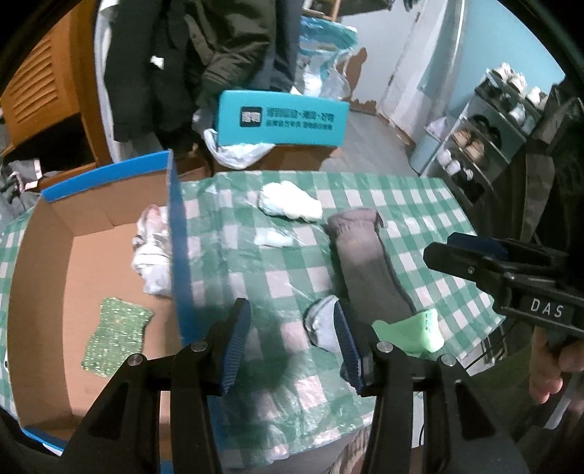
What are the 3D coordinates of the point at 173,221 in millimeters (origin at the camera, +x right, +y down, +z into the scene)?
(-111, -23, 192)

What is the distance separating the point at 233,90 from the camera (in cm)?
40.1

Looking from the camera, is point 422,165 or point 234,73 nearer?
point 234,73

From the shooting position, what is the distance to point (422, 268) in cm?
36.0

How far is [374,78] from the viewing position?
1334 millimetres

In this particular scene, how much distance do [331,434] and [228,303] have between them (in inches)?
7.69

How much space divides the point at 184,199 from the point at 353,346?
323mm

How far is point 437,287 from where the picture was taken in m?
0.342

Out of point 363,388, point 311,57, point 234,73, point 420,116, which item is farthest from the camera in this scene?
point 420,116

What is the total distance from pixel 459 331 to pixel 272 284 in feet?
1.100

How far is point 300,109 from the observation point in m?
0.483

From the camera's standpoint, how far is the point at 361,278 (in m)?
0.279

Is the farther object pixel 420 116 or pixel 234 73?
pixel 420 116

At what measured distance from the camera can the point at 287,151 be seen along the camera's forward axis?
0.570 m

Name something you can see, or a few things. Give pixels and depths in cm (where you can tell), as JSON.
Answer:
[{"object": "small pale cloth", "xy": [274, 237], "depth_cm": 29.8}, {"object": "white garment", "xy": [153, 252], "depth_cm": 22.3}, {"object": "long grey sock", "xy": [369, 263], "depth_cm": 28.5}, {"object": "blue-edged cardboard box", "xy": [91, 263]}, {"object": "light grey sock", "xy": [323, 325], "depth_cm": 23.0}, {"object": "green checked tablecloth", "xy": [277, 263], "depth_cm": 29.5}]

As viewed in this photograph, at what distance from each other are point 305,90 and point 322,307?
54.4 cm

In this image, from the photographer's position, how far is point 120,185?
0.219 metres

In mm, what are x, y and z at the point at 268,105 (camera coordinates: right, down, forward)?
(-52, -330, 449)
